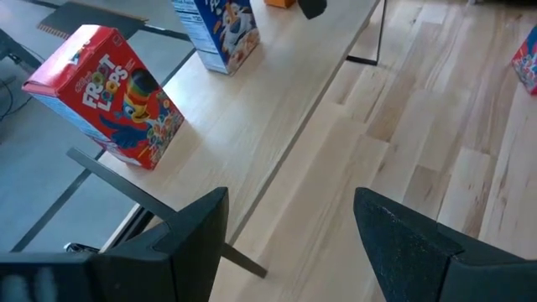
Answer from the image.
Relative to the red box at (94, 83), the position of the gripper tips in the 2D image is lower.
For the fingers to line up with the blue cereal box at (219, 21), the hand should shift 64 mm to the left.
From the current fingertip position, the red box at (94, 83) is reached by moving 148 mm to the left, 35 mm up and 119 mm forward.
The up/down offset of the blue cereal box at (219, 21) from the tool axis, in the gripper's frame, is 89 mm up.
